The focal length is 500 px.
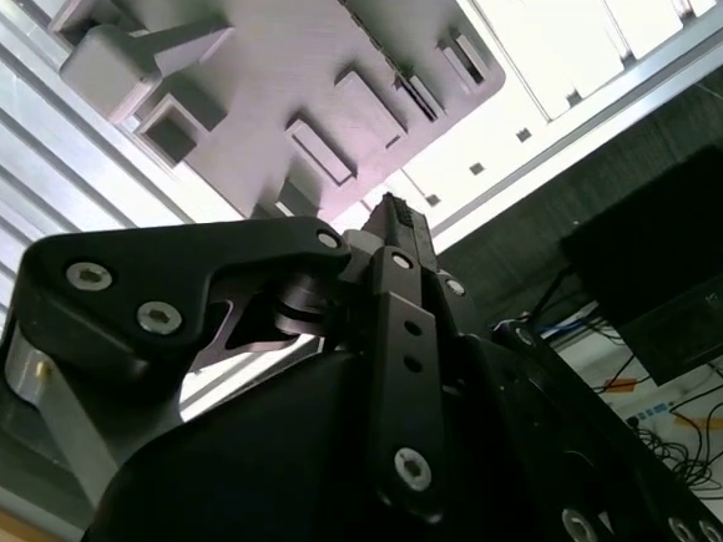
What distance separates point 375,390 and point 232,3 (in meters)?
0.301

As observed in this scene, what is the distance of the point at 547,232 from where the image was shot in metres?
1.295

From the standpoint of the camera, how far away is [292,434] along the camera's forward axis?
7.2 centimetres

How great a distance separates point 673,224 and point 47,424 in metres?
1.254

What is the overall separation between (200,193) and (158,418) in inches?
12.82

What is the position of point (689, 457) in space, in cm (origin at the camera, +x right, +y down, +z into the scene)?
(102.8, 58.5, 153.9)

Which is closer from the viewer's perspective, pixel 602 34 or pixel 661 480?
pixel 661 480

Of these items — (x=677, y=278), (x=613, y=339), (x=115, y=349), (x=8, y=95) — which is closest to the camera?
(x=115, y=349)

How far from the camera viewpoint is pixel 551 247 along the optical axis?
131.8 centimetres

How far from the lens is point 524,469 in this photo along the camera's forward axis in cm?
7.4

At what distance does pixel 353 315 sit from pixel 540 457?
5.0 cm

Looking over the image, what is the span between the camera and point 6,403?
0.281 ft

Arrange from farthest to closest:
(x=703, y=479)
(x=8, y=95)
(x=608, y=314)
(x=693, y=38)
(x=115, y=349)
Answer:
(x=703, y=479), (x=608, y=314), (x=8, y=95), (x=693, y=38), (x=115, y=349)

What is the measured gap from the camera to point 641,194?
1.205 m

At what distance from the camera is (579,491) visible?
2.96 inches

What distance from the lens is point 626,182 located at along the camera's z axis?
1.211 m

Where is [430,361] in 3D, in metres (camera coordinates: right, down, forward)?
(0.013, 0.017, 0.091)

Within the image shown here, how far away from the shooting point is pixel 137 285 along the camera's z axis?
79 mm

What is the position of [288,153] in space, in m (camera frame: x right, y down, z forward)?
(-0.052, -0.084, 0.351)

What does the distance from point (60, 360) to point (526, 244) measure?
4.391 ft

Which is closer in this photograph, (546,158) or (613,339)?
(546,158)

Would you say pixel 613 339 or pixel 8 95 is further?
pixel 613 339

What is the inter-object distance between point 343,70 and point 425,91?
58 mm
